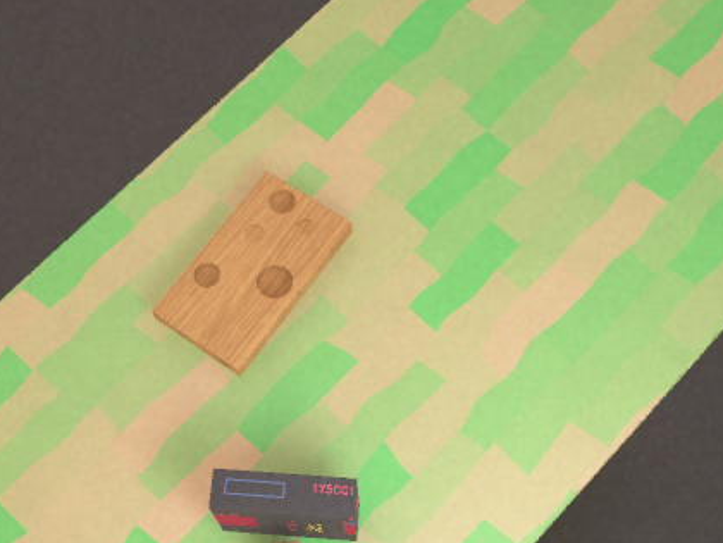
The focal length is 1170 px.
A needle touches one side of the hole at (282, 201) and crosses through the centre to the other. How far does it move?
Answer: approximately 1.2 inches
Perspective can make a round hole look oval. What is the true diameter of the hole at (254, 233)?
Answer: approximately 0.8 inches
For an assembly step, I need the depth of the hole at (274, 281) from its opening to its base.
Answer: approximately 0.6 inches
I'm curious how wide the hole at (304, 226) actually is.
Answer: approximately 0.7 inches
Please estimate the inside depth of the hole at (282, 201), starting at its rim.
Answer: approximately 0.4 inches
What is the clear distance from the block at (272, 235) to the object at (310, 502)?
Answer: approximately 4.9 inches
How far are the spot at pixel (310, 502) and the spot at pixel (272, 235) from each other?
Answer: approximately 12.8 inches
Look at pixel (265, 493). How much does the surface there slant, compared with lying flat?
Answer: approximately 0°
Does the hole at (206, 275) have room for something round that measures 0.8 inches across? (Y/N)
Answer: Y
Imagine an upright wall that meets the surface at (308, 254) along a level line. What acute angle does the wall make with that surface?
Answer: approximately 90°
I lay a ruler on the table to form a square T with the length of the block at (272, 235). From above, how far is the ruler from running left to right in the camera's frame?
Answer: approximately 38°
